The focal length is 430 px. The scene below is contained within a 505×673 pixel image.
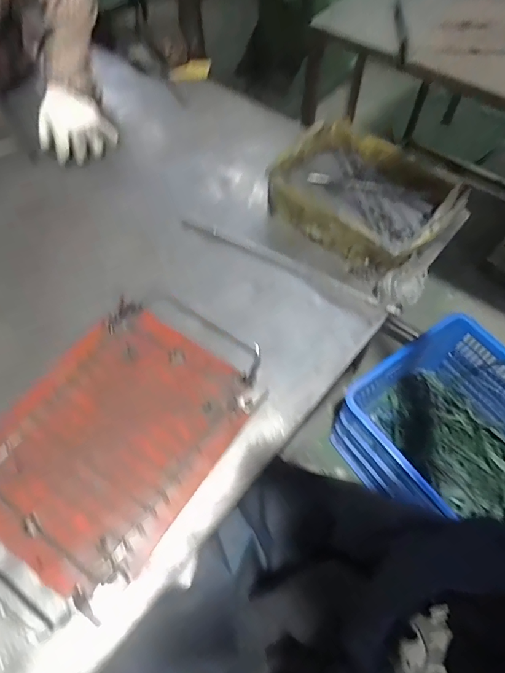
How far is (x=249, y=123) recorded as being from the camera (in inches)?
31.85

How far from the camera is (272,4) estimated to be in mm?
1653

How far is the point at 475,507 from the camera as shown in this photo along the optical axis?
3.409 ft

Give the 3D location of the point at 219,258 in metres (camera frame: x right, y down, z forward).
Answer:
(-0.050, -0.118, 0.647)

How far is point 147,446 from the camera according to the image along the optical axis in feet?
1.638

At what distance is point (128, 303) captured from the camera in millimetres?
574

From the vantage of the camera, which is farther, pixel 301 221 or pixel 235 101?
pixel 235 101

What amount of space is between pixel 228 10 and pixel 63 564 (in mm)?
2167

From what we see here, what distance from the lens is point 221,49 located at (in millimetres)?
1964

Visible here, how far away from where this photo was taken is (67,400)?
52.9 centimetres

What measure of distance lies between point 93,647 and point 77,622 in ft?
0.091

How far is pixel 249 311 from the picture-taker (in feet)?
2.057

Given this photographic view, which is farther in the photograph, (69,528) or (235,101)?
(235,101)

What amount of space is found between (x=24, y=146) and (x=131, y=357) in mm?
486

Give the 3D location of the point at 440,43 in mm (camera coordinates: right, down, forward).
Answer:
(382, -597, 871)

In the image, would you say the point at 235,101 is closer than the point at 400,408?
Yes

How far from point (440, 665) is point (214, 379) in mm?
364

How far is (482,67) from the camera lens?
845 mm

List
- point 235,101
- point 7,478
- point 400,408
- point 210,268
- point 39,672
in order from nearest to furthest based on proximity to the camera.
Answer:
point 39,672 < point 7,478 < point 210,268 < point 235,101 < point 400,408

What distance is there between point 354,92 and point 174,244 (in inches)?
51.68

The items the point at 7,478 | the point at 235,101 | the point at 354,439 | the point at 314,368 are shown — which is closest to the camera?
the point at 7,478

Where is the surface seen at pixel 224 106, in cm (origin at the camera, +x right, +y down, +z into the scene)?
(-5.5, -45.3, 84.1)

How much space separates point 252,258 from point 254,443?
0.913 feet
